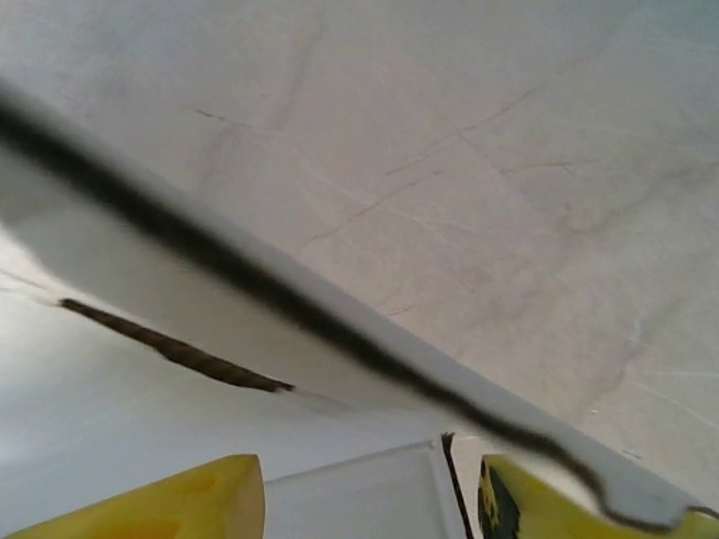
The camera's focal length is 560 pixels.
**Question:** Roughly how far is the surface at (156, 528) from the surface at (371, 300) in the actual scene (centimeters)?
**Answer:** I'd say 13cm.

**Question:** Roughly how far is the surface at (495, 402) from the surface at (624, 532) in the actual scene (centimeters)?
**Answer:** I'd say 10cm.

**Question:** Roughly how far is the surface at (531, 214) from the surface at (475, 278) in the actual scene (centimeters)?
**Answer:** I'd say 3cm.

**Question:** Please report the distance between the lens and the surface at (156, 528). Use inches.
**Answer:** Approximately 3in.

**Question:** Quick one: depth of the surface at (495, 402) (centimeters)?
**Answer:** Roughly 17cm from the viewpoint.

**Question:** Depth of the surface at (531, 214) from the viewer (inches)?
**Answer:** Approximately 6in.

